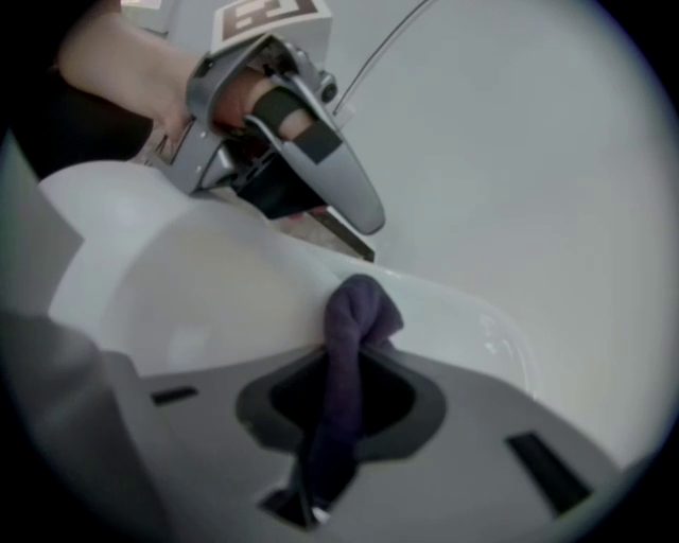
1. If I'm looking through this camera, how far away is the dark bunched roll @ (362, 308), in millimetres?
approximately 115 mm
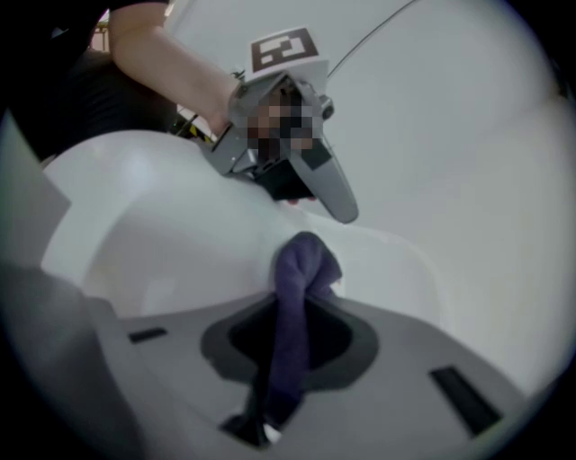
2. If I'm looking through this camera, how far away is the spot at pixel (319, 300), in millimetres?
approximately 87 mm
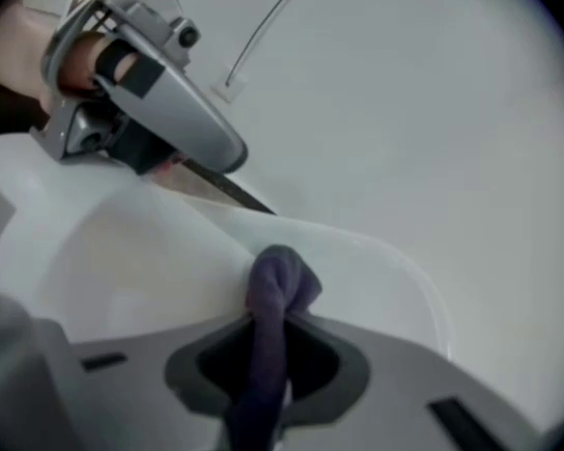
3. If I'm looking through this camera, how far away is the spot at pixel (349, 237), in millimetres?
approximately 175 mm
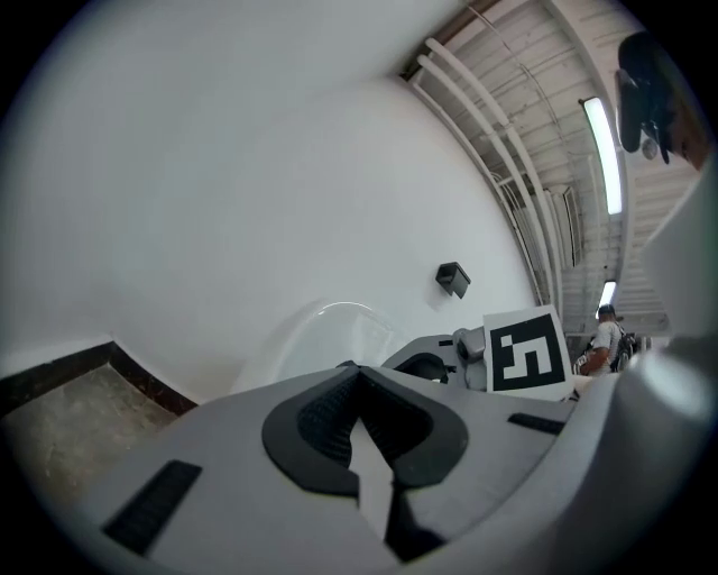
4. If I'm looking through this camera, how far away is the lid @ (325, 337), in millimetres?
approximately 285 mm
